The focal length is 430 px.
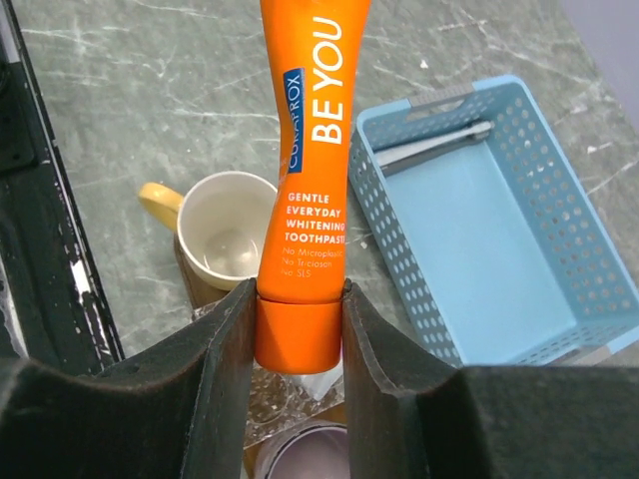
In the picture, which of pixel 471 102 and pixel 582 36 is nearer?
pixel 471 102

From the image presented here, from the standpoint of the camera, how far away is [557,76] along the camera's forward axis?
0.60 metres

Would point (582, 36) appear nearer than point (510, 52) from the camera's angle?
No

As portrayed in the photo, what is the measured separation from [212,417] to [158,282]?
35.3 cm

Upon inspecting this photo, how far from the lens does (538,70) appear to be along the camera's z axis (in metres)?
0.59

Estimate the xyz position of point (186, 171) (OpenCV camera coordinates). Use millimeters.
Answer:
(-137, -70, 442)

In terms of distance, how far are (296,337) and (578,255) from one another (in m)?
0.44

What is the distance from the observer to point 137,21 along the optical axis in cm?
47.7

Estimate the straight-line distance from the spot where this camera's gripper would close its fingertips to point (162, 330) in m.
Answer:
0.29

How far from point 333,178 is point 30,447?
107mm

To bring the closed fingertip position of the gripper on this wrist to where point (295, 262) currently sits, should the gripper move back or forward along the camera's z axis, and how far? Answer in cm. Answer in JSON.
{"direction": "back", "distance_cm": 1.9}

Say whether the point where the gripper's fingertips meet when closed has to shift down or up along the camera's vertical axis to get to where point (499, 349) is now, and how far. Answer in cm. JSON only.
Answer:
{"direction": "down", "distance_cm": 10.0}

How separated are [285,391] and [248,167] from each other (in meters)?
0.25

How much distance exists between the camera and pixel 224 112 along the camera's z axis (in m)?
0.47

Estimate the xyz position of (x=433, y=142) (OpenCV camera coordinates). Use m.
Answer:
(0.131, -0.112, 0.497)

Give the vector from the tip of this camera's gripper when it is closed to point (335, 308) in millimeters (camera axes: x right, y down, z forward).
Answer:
(12, 4, -13)

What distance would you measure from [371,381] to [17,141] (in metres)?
0.46

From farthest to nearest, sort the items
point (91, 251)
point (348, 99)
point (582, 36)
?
1. point (582, 36)
2. point (91, 251)
3. point (348, 99)

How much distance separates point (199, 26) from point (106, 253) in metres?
0.28

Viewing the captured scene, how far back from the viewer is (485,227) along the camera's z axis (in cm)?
50.3

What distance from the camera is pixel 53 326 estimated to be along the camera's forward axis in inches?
14.79

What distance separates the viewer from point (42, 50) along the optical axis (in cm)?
44.3

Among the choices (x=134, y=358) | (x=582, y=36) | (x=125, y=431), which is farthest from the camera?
(x=582, y=36)

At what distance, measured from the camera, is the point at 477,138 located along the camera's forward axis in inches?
20.40

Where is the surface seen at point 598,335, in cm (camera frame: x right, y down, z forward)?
(28.1, 9.7, 43.6)

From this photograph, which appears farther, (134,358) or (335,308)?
(335,308)

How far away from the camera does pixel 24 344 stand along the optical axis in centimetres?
36.5
